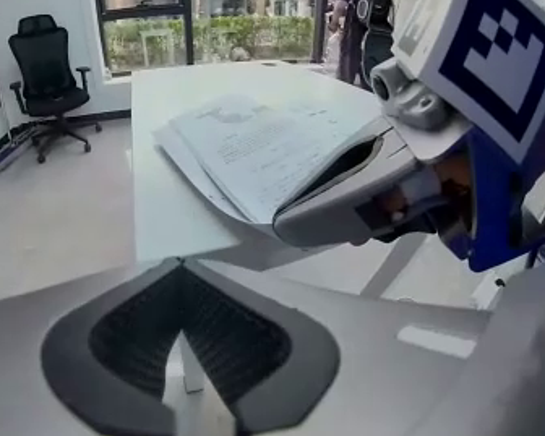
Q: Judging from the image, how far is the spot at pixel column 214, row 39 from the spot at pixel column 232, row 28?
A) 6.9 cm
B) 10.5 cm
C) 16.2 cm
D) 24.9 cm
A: D)
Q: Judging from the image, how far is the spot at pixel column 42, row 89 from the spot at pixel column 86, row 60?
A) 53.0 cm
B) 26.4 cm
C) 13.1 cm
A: A)
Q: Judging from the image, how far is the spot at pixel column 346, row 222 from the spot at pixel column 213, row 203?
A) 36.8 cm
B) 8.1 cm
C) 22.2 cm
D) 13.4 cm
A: D)
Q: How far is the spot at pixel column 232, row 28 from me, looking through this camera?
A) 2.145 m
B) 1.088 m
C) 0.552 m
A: A)
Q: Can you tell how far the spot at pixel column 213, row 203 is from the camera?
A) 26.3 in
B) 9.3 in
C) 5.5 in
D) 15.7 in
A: B)
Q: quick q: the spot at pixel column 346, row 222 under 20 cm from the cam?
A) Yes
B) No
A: A)
